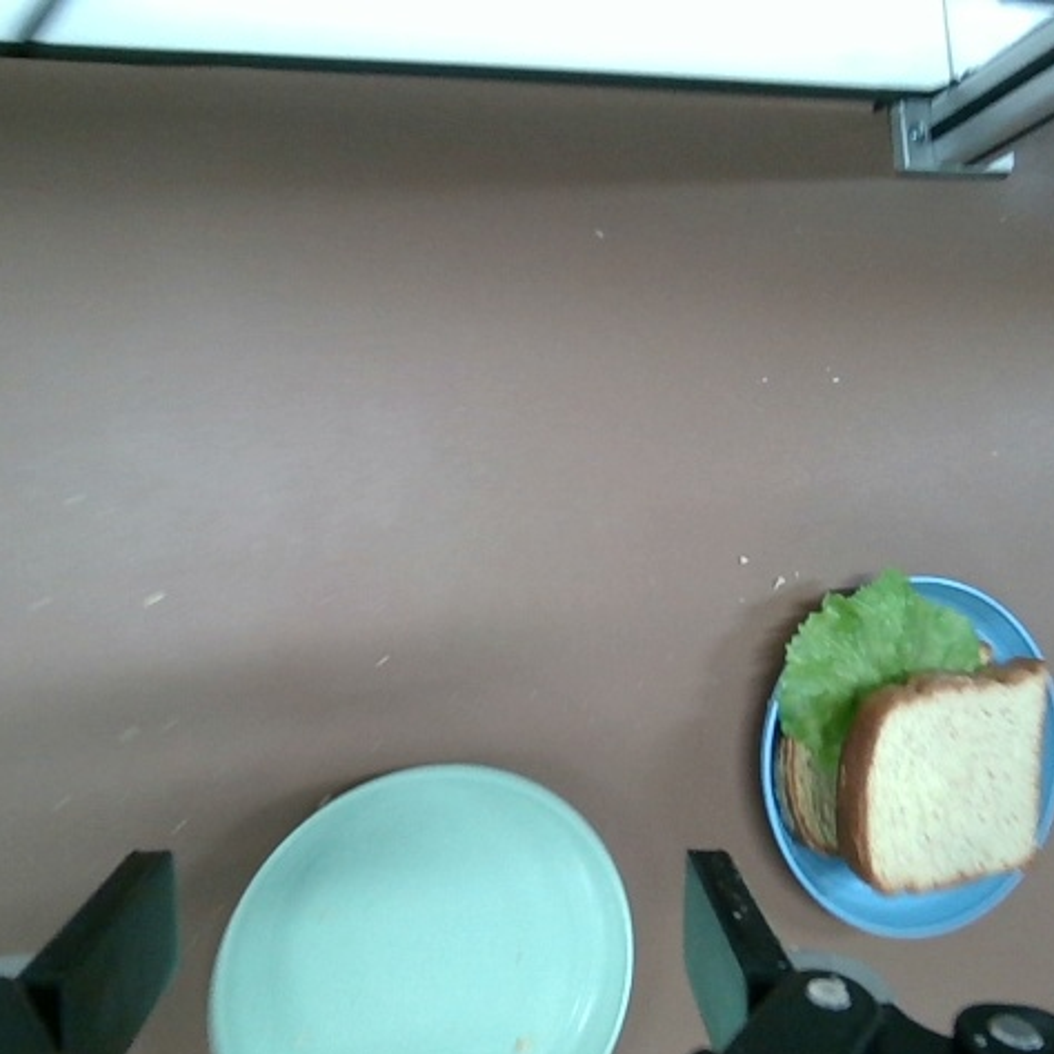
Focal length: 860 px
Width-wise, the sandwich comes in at 14 centimetres.
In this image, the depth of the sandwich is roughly 43 centimetres.
